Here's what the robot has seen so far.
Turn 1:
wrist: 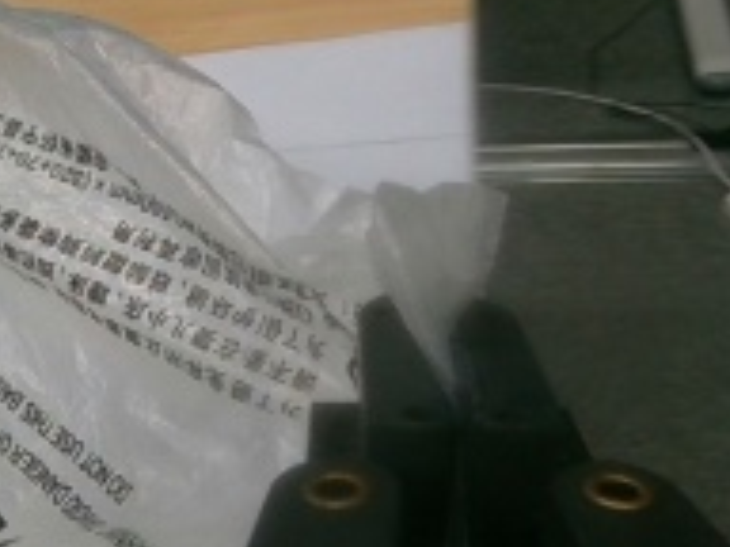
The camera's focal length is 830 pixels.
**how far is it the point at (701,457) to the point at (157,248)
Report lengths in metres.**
About 0.82 m

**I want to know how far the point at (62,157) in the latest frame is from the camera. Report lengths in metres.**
About 0.18 m

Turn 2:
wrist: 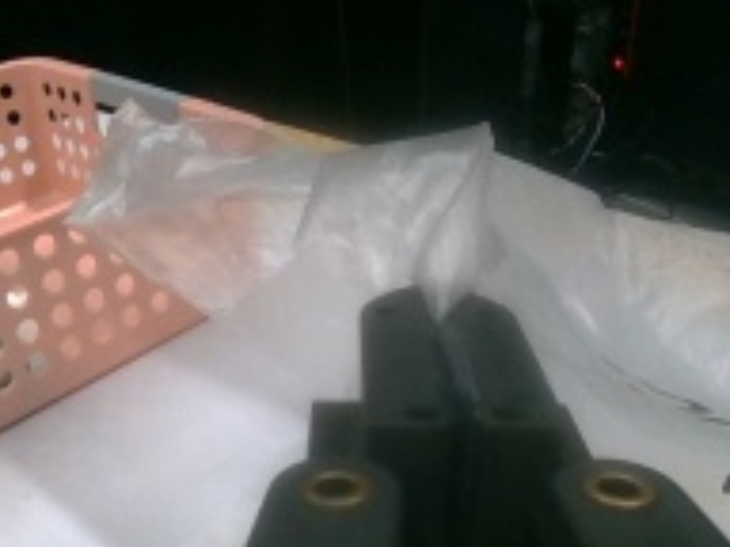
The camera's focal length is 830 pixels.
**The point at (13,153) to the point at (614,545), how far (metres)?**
About 0.50 m

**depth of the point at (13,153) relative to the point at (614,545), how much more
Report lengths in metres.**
About 0.44 m

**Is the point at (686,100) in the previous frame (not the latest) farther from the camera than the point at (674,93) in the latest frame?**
No

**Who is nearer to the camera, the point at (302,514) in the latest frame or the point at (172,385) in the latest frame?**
The point at (302,514) in the latest frame

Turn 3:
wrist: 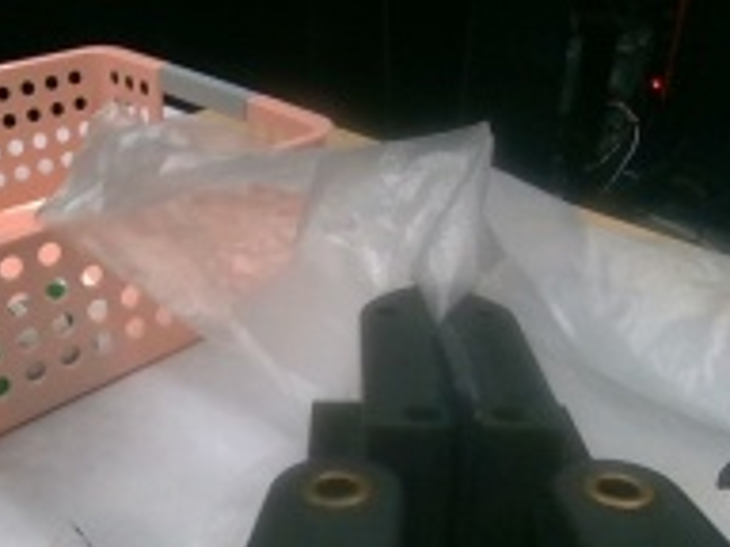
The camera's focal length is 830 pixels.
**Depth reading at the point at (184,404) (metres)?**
About 0.33 m

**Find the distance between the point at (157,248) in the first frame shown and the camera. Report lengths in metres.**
About 0.17 m

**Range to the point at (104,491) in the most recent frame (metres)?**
About 0.29 m

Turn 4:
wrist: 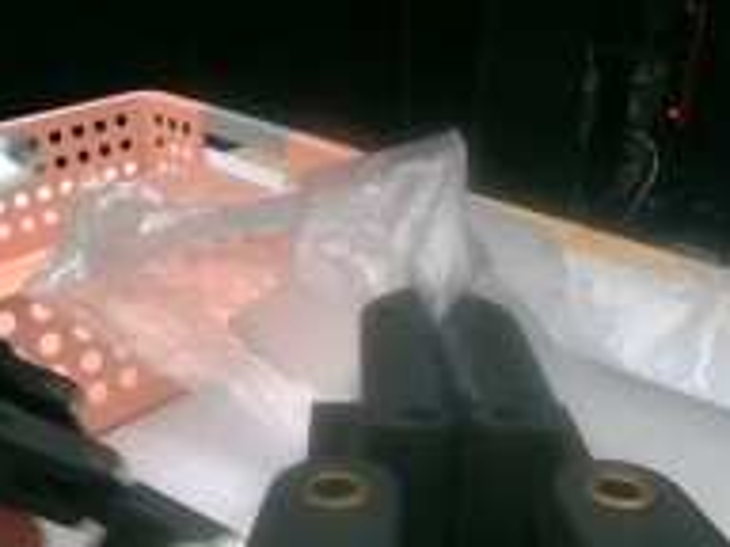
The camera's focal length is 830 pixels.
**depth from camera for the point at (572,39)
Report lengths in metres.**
About 1.71 m

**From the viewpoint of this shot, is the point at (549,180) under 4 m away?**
Yes

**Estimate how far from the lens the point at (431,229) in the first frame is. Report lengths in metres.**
About 0.14 m

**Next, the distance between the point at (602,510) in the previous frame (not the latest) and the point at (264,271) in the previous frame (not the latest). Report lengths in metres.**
About 0.10 m

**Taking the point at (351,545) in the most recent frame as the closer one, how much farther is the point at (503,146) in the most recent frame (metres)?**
About 1.67 m

